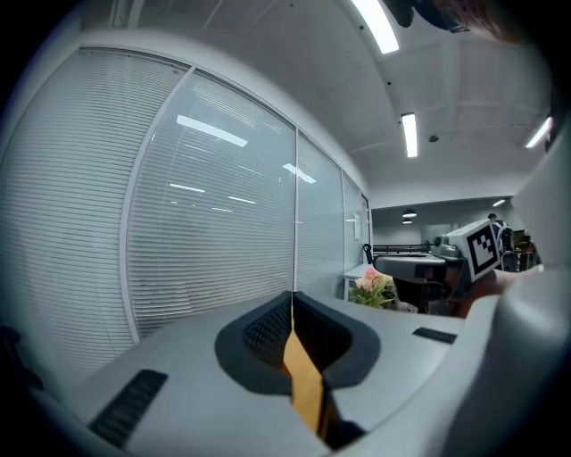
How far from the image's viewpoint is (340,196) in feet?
6.04

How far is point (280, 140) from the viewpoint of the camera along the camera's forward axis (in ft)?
3.46

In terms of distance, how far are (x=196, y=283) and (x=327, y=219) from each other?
1.38 m

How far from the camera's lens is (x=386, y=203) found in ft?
9.90

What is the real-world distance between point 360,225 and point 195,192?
2781 mm

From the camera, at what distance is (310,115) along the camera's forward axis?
1.46 m

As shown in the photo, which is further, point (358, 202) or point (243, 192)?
point (358, 202)

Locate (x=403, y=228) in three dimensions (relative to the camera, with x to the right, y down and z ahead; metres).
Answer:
(3.935, 0.036, 3.698)

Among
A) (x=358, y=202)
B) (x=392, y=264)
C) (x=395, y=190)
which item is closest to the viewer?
(x=392, y=264)

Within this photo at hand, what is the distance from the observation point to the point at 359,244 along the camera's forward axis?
2441 mm

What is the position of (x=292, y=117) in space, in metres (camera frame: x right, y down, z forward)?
(0.058, -1.154, 1.185)

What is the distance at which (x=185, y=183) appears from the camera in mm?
569

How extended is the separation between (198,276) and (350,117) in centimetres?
320.5

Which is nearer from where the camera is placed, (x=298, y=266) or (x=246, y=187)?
(x=246, y=187)

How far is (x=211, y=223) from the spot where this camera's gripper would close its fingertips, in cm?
69.3

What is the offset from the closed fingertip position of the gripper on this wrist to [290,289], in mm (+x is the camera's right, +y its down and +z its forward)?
(22, 459, 929)

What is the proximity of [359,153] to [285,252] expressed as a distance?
3326 millimetres

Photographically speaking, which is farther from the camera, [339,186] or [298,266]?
[339,186]

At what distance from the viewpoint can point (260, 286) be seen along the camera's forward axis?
85.9 cm

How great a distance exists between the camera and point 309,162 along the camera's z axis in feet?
4.36

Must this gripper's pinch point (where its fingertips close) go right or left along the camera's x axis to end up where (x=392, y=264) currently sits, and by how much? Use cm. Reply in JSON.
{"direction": "right", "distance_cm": 13.9}

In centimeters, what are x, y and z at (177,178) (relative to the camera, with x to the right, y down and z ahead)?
(-54.4, -24.3, 53.9)

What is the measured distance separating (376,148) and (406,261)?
374.9cm

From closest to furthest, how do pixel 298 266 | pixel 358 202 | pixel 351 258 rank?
pixel 298 266
pixel 351 258
pixel 358 202

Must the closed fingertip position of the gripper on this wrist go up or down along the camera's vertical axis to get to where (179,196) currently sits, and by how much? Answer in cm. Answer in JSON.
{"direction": "up", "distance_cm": 20.2}

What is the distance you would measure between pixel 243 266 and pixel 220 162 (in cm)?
63.5

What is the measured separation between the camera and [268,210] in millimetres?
935
